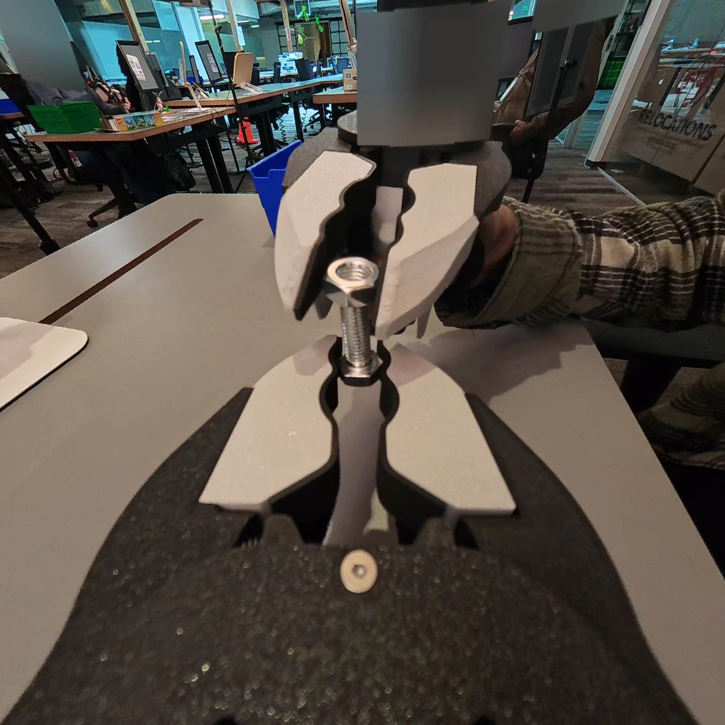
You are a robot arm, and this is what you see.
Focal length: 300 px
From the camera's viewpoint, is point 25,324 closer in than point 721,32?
Yes
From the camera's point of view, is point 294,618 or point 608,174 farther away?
I think point 608,174.
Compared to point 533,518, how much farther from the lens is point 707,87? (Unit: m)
Point 707,87 is 2.28m farther back.
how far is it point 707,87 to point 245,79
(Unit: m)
Straight line: 3.82m.
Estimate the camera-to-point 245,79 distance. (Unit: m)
Around 2.85m.
